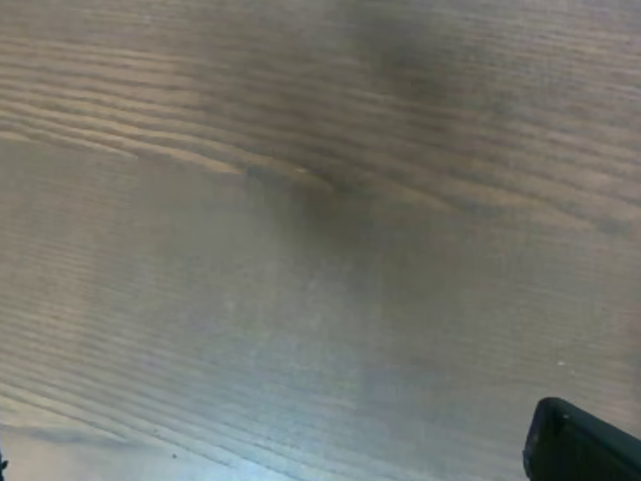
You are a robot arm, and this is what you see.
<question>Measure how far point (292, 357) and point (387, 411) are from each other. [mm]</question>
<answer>64 millimeters</answer>
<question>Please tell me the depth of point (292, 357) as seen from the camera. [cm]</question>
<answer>34 centimeters</answer>
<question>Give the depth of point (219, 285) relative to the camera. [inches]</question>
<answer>14 inches</answer>
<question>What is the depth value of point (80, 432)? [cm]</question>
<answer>33 centimeters</answer>
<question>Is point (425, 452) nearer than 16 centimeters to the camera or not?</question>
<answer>no</answer>
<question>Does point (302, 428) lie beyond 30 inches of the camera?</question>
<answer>no</answer>
